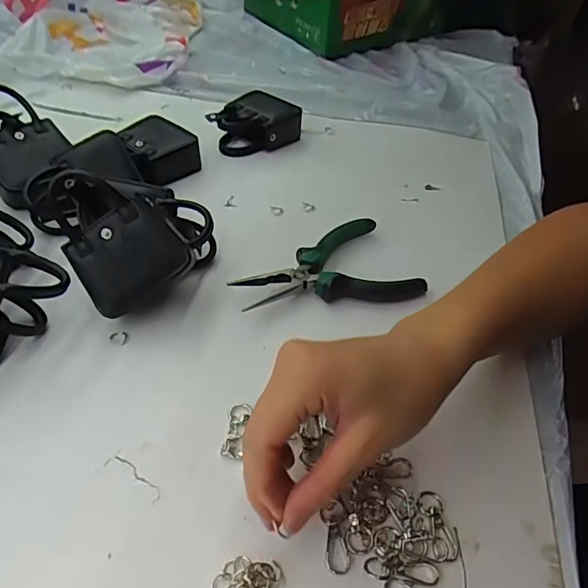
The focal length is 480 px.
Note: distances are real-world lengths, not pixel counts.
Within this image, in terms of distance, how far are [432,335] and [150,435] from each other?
183 millimetres

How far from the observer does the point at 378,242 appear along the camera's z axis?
460 millimetres

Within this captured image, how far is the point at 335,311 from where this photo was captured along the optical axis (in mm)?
397

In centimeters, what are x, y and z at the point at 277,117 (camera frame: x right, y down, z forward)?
(-1.8, -19.3, 54.7)

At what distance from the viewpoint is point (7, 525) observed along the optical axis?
264mm

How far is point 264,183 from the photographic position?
49.8 cm

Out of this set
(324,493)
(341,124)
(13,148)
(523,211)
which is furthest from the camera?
(341,124)

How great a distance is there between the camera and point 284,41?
2.615 feet

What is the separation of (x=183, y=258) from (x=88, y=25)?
0.638 metres

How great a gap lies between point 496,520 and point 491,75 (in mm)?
650

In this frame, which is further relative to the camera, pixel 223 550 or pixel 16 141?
pixel 16 141

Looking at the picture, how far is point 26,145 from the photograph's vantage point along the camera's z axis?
45.5cm

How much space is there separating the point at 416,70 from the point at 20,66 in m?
0.538

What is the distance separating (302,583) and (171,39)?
29.62 inches

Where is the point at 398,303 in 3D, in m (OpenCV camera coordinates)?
(0.086, 0.009, 0.399)

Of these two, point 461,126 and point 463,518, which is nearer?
point 463,518

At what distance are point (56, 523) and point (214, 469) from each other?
0.294 ft

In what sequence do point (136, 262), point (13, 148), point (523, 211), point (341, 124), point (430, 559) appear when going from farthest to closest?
point (341, 124), point (523, 211), point (13, 148), point (136, 262), point (430, 559)

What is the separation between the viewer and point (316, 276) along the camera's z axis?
0.395m

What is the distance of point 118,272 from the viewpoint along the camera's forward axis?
344 mm

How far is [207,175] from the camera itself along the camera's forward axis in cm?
51.3

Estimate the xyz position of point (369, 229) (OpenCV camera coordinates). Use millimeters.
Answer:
(71, -60, 457)

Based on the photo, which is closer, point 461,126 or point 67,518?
point 67,518
